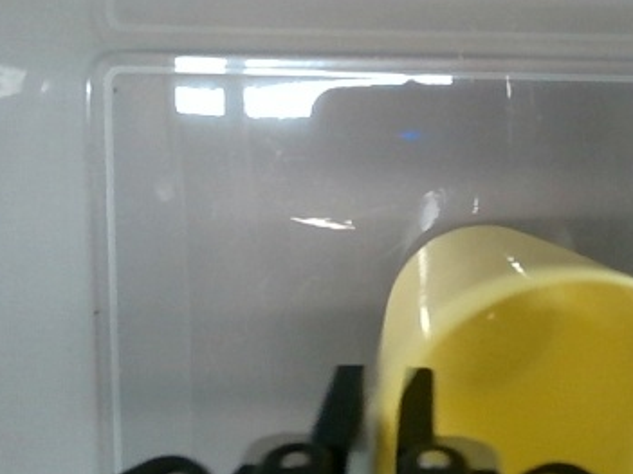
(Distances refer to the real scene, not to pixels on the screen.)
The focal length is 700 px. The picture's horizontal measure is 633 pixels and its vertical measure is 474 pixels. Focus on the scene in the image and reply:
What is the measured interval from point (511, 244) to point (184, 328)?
11.0 cm

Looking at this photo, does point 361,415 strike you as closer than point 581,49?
Yes

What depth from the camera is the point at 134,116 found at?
22.9 centimetres

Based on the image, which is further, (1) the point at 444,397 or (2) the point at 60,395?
(2) the point at 60,395

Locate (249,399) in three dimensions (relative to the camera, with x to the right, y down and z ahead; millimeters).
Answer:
(-21, 52, 239)

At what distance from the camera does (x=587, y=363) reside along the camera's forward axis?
188mm

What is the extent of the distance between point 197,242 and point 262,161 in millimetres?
34

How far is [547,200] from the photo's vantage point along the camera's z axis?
213mm

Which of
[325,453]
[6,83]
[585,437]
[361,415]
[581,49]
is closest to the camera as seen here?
[325,453]

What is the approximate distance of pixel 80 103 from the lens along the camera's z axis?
22.7cm

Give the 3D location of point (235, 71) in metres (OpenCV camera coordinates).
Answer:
(-0.025, -0.052, 0.222)

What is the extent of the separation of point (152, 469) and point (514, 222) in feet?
0.448

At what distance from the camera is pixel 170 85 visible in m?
0.226

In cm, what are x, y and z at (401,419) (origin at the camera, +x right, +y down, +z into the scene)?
(1.7, 3.5, 13.9)

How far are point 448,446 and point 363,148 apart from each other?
4.55 inches

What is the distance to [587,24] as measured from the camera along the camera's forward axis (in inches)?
7.80

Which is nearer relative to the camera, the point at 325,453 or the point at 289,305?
the point at 325,453

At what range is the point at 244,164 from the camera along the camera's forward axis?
0.227 m

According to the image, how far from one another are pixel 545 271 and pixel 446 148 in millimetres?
74

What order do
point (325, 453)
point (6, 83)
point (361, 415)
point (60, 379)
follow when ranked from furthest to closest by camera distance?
point (60, 379), point (6, 83), point (361, 415), point (325, 453)

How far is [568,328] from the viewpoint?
0.199 m

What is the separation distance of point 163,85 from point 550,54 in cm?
12.2

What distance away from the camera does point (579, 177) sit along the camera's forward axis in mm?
210
